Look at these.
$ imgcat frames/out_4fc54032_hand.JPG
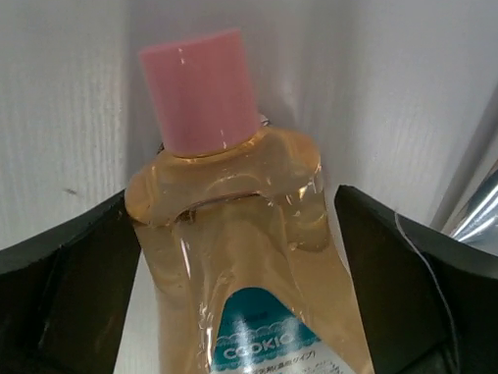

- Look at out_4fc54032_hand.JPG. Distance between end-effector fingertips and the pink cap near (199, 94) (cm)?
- Around 5.5 cm.
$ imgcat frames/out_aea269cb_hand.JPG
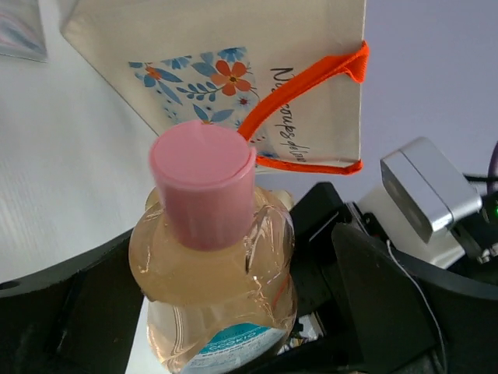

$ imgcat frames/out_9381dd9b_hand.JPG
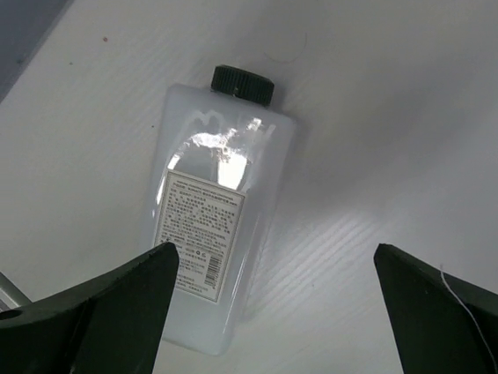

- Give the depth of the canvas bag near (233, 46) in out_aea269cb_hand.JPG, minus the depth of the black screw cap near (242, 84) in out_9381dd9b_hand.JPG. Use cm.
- 8.2 cm.
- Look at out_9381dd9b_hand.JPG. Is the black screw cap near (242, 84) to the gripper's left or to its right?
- Left.
